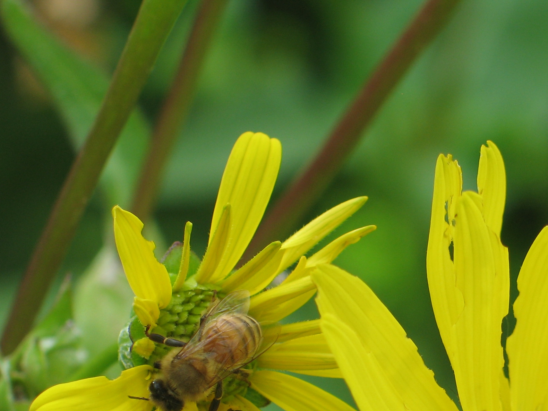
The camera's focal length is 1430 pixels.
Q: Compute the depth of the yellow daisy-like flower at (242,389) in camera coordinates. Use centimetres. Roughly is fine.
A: 15 cm.
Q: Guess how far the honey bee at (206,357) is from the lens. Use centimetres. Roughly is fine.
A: 14 cm.
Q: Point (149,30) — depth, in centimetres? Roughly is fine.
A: 14 cm.
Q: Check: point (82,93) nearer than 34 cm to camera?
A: Yes.
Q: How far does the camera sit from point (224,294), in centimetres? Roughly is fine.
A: 15 cm.
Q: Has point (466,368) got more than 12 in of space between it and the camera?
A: No.
